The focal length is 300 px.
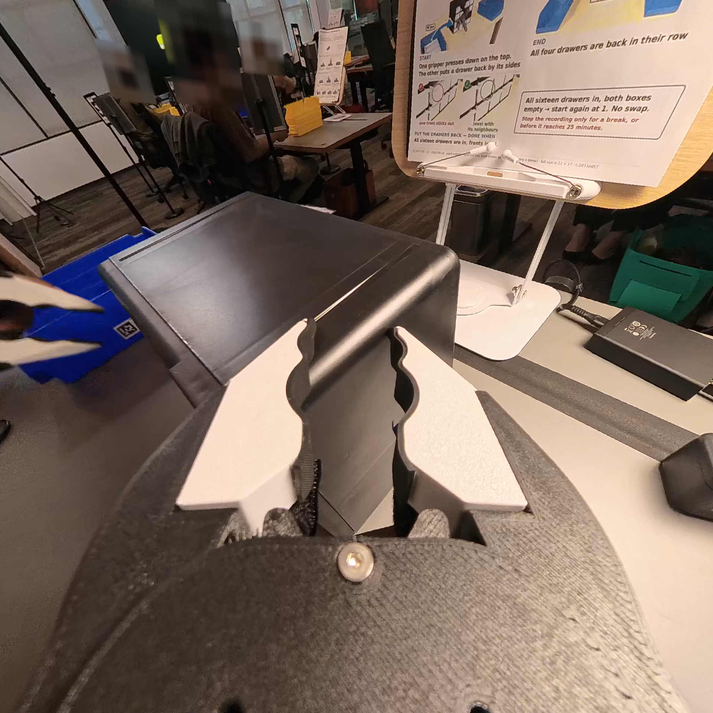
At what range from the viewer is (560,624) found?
44 mm

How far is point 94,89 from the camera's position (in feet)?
16.01

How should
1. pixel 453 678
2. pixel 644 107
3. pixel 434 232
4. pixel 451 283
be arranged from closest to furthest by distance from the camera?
pixel 453 678 → pixel 451 283 → pixel 644 107 → pixel 434 232

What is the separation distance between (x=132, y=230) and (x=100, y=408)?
14.030ft

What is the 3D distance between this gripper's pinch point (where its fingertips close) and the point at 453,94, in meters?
0.36

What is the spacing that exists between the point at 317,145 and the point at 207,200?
929 mm

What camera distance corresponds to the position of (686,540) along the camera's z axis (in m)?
0.23

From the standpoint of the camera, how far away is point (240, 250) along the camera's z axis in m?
0.22

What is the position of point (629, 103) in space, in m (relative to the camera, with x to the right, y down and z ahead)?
(0.229, -0.212, 0.251)

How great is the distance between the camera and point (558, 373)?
35.0 cm

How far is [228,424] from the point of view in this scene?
80 mm

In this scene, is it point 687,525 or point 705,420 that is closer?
point 687,525

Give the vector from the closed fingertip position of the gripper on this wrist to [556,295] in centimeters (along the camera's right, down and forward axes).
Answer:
(28.3, -7.1, 26.9)

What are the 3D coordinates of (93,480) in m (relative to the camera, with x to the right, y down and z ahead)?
(-0.328, 0.154, 0.372)

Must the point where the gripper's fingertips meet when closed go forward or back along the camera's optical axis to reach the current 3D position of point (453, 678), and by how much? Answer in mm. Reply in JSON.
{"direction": "back", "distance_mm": 113}

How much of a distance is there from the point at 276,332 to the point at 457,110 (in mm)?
373

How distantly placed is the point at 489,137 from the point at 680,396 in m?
0.34

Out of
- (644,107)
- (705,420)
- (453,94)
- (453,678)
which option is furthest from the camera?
(453,94)

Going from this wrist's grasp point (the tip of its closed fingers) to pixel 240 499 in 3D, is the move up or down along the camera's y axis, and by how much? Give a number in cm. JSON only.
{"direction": "down", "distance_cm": 4.5}

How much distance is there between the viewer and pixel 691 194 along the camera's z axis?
1.06m

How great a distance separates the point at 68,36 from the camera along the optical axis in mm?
4567

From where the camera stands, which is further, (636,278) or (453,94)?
(636,278)

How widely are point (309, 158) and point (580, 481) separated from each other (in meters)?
2.75

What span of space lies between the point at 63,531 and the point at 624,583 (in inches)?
19.52

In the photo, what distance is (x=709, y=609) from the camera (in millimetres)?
209

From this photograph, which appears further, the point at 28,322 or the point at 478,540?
the point at 28,322

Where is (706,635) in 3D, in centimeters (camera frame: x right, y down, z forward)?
(23.6, 18.8, 20.2)
